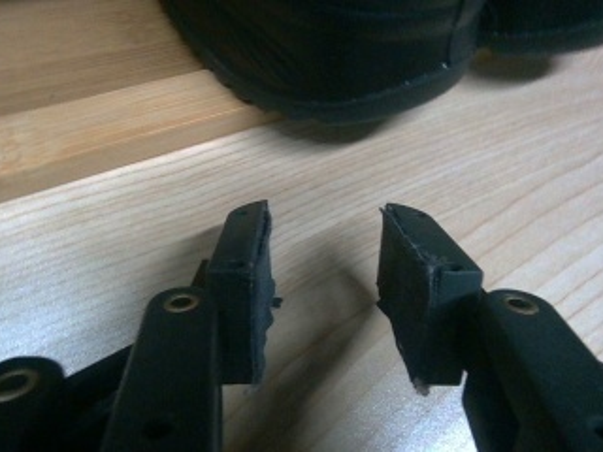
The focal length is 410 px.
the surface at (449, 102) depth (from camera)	158 millimetres
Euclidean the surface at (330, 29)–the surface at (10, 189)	92 millimetres
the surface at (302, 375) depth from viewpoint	99 millimetres
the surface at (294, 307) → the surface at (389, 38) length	71 millimetres
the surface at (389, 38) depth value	99 millimetres
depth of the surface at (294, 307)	107 millimetres
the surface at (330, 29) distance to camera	96 millimetres
